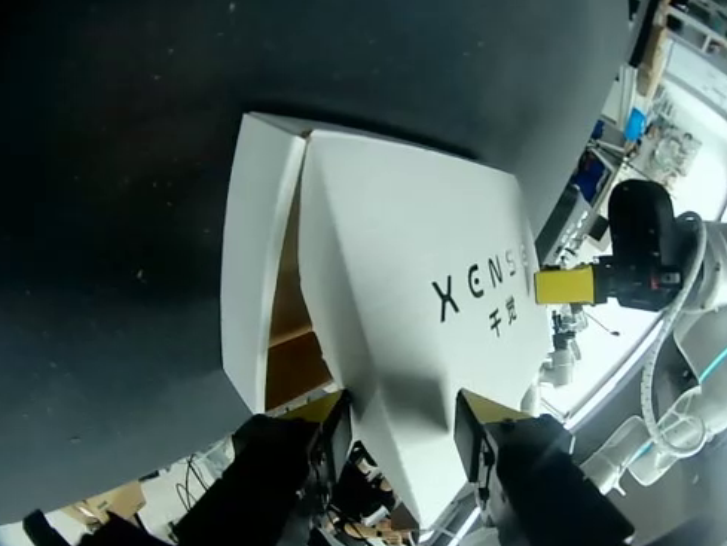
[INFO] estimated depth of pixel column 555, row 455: 5.9 centimeters
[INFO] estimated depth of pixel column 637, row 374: 293.7 centimeters
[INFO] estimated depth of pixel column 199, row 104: 8.5 centimeters
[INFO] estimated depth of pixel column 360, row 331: 9.2 centimeters
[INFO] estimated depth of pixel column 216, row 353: 15.8 centimeters
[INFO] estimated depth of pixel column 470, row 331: 13.5 centimeters
